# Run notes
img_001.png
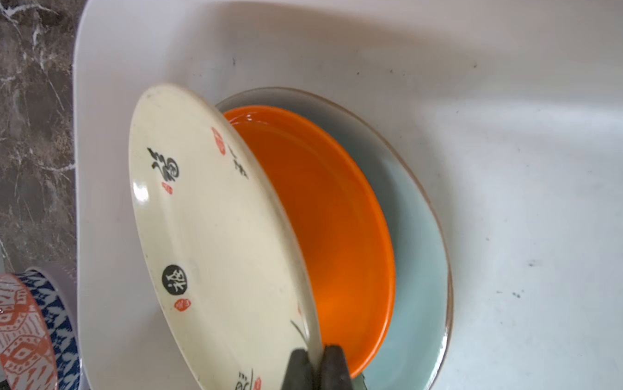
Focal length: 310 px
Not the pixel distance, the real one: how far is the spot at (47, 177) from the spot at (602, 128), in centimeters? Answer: 50.8 cm.
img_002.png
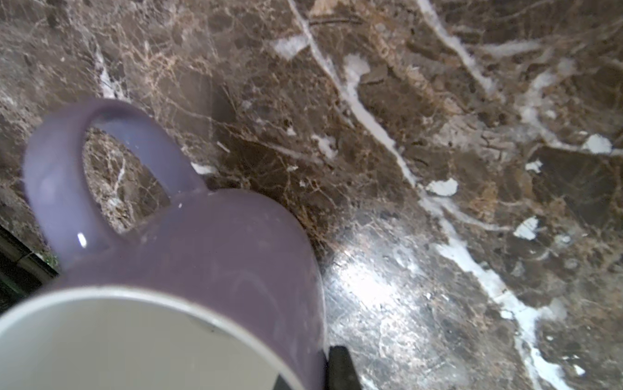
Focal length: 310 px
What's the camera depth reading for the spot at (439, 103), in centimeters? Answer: 12.5 cm.
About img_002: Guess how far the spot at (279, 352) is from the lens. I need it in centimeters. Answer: 6.7 cm.
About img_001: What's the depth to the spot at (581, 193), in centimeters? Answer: 12.3 cm.
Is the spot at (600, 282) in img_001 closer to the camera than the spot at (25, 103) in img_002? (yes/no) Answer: Yes.
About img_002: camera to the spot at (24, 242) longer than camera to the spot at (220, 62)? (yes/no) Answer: Yes.
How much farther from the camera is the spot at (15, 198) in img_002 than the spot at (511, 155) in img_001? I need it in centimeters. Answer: 4.8 cm.
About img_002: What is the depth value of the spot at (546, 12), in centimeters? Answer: 11.0 cm.
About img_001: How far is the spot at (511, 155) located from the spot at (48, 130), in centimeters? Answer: 45.6 cm.
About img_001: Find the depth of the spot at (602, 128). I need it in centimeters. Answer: 11.6 cm.
